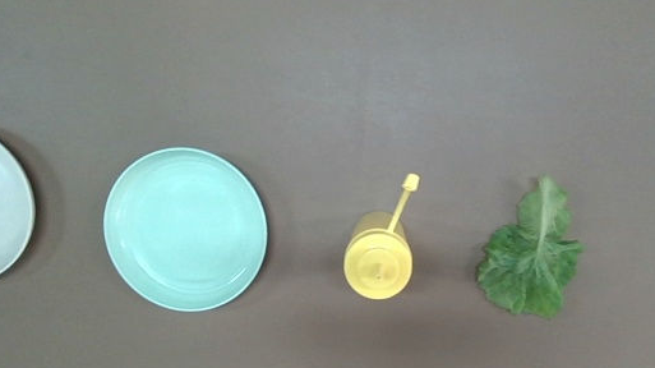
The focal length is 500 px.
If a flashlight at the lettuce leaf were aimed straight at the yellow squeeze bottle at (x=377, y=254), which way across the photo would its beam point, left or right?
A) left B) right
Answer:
A)
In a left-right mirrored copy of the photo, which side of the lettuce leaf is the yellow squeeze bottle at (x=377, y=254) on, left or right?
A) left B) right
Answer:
B)
